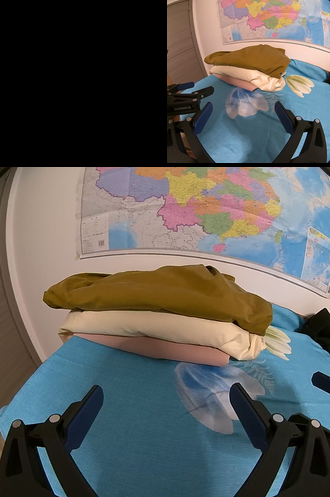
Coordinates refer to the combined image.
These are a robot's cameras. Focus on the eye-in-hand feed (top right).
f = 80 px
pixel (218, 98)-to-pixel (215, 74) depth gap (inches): 4.8
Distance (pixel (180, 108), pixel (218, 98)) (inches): 6.8
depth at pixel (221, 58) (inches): 12.3
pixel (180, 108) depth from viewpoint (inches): 2.8
